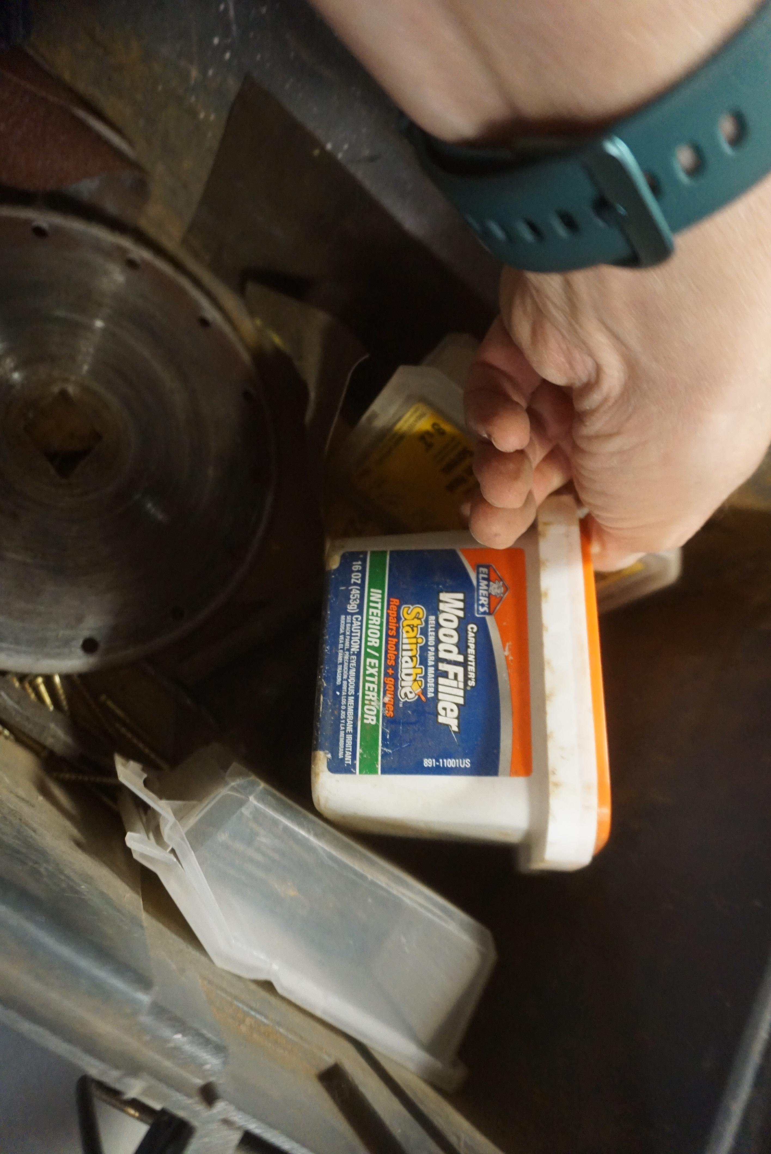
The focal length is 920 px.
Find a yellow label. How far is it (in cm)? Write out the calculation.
Location: (419, 472)
Edges: (403, 527), (436, 412)
Size in pixels = √((436 − 403)² + (527 − 412)²) = 120 px
True size ≈ 4.2 cm
Distance = focal length × true size / size in pixels = 920 × 4.2 / 120 = 32.2 cm
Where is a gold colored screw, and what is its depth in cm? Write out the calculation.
Location: (132, 732)
Edges: (100, 695), (166, 769)
Size in pixels = √((166 − 100)² + (769 − 695)²) = 99 px
True size ≈ 3.6 cm
Distance = focal length × true size / size in pixels = 920 × 3.6 / 99 = 33.5 cm
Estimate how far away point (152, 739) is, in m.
0.340
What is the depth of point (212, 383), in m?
0.358
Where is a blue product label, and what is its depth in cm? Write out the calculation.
Location: (418, 665)
Edges: (404, 549), (432, 773)
Size in pixels = √((432 − 404)² + (773 − 549)²) = 226 px
True size ≈ 6.4 cm
Distance = focal length × true size / size in pixels = 920 × 6.4 / 226 = 26.1 cm
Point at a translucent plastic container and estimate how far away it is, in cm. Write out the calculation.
Location: (312, 909)
Edges: (118, 767), (464, 1024)
Size in pixels = √((464 − 118)² + (1024 − 767)²) = 431 px
True size ≈ 12.6 cm
Distance = focal length × true size / size in pixels = 920 × 12.6 / 431 = 26.9 cm
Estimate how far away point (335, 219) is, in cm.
33.1
